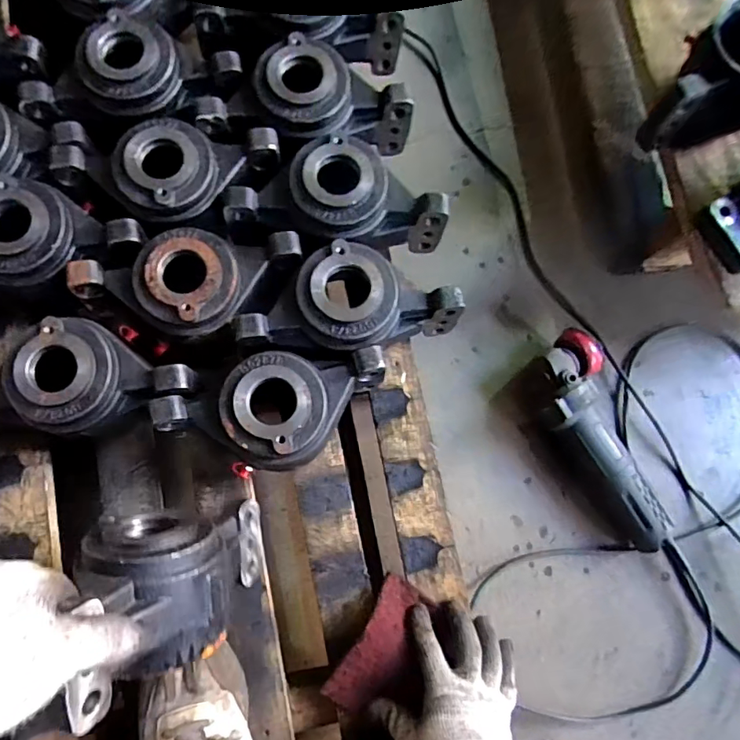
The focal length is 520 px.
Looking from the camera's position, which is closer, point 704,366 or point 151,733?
point 151,733

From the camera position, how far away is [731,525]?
2.076 ft

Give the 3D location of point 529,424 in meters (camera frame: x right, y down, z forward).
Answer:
(0.197, 0.075, 0.652)

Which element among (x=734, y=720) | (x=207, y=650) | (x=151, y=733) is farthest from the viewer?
(x=734, y=720)

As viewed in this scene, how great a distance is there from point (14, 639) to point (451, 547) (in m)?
0.395

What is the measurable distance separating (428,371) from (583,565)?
1.019ft

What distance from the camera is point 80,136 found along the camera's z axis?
0.547m

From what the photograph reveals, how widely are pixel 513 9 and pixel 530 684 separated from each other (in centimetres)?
92.1

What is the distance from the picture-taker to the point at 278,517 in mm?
622

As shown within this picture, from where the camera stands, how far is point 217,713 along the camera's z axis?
1.377ft

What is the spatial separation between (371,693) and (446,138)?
70.7 centimetres

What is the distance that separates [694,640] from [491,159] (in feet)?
2.182

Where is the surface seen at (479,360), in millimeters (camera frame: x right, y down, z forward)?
(140, -6, 684)

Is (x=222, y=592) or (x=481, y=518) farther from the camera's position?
(x=481, y=518)

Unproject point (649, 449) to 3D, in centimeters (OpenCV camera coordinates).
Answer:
(34.9, 10.7, 65.9)

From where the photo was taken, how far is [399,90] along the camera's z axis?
58.0cm

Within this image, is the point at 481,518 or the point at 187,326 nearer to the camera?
the point at 187,326

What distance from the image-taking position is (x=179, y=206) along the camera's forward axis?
0.524 m

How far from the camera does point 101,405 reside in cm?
46.7

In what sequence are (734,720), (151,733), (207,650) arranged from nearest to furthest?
1. (207,650)
2. (151,733)
3. (734,720)

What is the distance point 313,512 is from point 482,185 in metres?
0.502

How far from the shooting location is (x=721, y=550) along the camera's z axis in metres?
0.621

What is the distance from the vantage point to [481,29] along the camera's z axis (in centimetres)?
81.6
